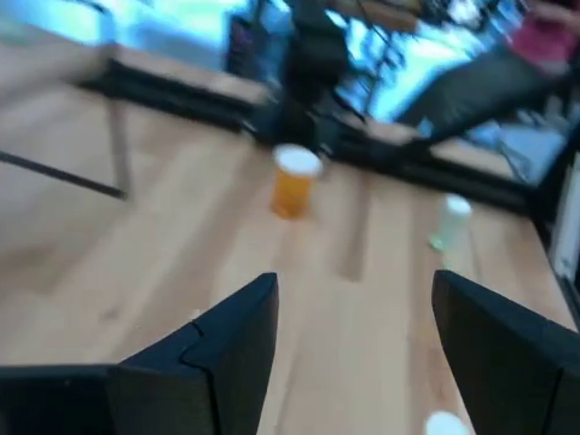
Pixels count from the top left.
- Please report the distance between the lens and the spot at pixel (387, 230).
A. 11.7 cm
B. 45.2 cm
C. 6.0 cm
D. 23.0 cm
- B
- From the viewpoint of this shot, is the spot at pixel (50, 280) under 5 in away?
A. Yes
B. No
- B
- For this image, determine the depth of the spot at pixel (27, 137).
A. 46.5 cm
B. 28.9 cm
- A
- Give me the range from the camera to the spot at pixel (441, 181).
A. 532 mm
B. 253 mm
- A
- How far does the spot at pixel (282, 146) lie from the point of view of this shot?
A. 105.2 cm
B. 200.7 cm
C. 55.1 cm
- C
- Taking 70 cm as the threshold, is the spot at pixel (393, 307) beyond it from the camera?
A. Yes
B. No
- B
